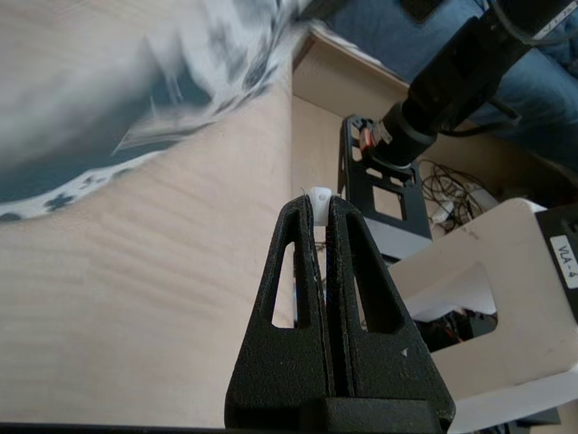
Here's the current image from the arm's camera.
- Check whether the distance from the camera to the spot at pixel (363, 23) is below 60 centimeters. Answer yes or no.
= No.
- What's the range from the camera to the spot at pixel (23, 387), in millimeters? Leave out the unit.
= 147
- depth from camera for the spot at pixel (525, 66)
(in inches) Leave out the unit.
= 57.8
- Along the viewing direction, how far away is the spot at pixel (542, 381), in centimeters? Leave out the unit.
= 27.0
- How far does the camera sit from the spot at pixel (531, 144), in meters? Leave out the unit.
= 1.689
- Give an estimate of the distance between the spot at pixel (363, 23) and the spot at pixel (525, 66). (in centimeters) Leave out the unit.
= 65.1
